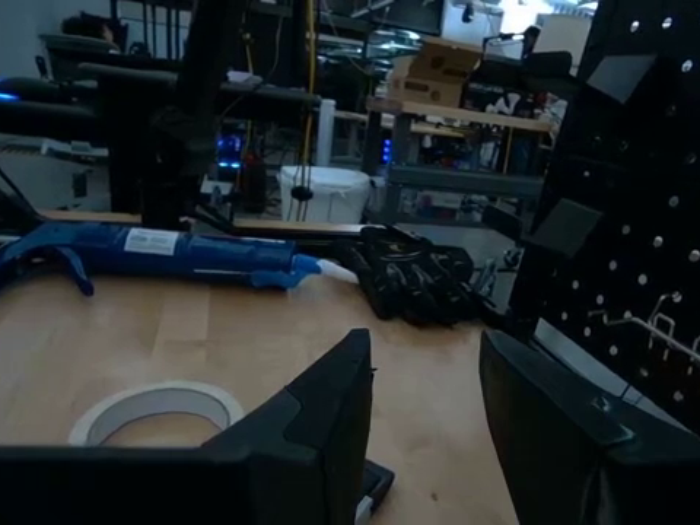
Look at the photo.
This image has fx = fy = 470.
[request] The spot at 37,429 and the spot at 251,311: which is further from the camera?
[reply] The spot at 251,311, I'd say.
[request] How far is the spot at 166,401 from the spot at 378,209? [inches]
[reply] 79.4 inches or so.
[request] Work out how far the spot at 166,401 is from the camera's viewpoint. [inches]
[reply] It's about 13.2 inches away.
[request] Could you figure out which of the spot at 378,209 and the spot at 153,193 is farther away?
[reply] Looks like the spot at 378,209.
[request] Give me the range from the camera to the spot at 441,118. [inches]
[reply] It's 83.1 inches away.
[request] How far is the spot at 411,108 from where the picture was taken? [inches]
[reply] It's roughly 81.0 inches from the lens.
